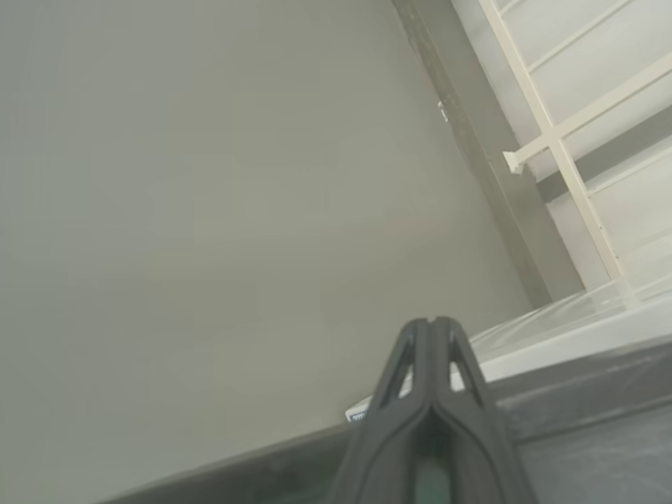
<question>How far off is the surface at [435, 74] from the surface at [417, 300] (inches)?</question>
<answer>26.3 inches</answer>
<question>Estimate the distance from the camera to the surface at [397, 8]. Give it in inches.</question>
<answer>52.5 inches</answer>
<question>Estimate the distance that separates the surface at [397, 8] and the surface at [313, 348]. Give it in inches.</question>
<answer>40.5 inches</answer>
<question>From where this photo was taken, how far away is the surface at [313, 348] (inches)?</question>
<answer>30.1 inches</answer>
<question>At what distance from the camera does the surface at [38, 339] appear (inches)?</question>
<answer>23.0 inches</answer>
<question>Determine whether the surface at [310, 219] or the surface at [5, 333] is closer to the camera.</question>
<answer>the surface at [5, 333]</answer>
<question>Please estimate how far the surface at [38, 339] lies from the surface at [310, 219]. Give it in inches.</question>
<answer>16.4 inches</answer>
